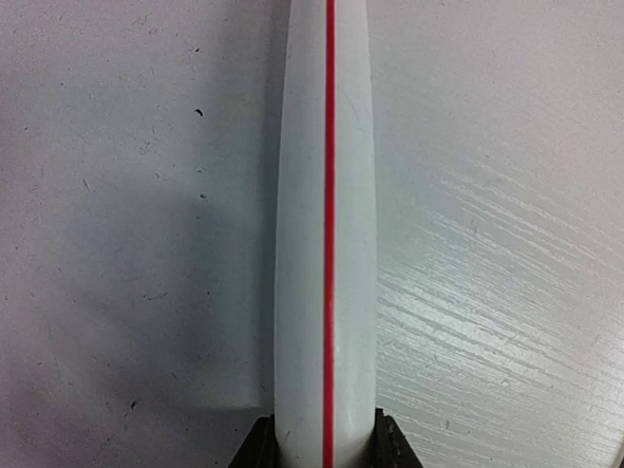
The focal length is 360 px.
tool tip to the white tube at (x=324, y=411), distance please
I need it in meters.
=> 0.026 m
